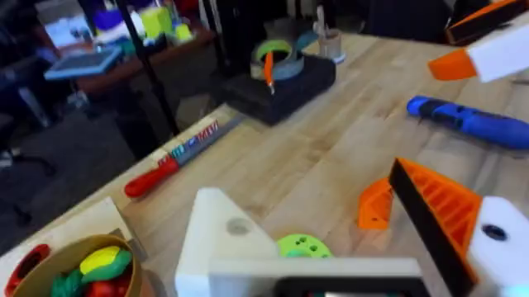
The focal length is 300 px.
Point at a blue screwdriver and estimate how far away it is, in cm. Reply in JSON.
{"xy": [494, 128], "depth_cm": 48.6}
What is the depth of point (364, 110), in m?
0.64
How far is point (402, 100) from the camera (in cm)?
64.8
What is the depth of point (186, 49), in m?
1.47
